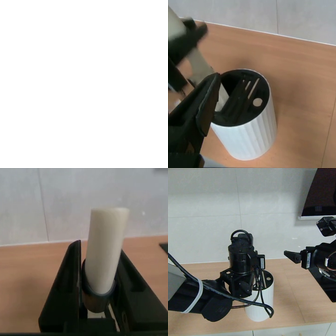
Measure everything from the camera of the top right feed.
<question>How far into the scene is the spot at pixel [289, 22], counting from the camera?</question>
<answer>about 70.2 cm</answer>
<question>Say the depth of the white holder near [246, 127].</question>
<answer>about 32.9 cm</answer>
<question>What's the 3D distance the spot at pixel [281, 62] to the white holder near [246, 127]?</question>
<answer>about 43.9 cm</answer>
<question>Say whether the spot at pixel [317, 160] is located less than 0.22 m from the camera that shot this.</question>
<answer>no</answer>
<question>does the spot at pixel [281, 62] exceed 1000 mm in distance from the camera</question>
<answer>no</answer>
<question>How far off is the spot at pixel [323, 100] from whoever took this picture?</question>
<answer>about 54.2 cm</answer>
